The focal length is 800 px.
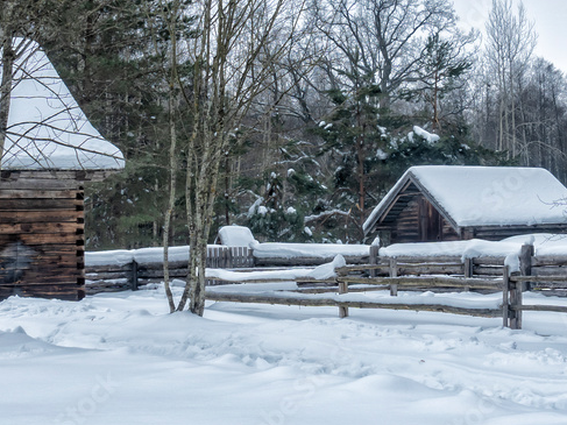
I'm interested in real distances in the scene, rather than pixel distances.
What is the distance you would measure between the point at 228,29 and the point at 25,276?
7553 millimetres

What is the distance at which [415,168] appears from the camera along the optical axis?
2659 cm

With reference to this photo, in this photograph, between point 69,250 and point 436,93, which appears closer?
point 69,250

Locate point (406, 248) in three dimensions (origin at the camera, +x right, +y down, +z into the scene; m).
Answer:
(3.57, 1.04, 22.90)

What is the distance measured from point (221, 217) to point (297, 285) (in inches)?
567

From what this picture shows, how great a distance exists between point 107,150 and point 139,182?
10.4 meters

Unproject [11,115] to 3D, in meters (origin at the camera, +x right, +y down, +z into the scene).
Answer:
(-5.51, -1.97, 16.69)

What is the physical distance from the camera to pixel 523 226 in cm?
2560

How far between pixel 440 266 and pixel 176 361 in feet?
45.0

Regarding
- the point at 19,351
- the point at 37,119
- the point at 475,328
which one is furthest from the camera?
the point at 37,119

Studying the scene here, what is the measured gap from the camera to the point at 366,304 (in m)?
13.8

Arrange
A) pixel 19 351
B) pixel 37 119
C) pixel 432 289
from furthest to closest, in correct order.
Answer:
pixel 432 289 > pixel 37 119 > pixel 19 351

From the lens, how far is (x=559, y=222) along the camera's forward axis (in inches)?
1017

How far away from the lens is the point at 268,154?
32.7 m

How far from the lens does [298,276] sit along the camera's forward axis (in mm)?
16762

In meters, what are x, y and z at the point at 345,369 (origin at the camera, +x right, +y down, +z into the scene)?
(0.66, 1.67, 8.52)

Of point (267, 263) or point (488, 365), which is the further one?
point (267, 263)

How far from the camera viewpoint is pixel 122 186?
26528 millimetres

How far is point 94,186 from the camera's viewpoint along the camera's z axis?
24.0m

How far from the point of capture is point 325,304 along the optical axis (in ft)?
47.5

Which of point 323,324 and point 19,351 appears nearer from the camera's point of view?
point 19,351

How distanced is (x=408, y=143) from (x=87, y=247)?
1278 cm

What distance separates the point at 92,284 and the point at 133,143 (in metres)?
5.63
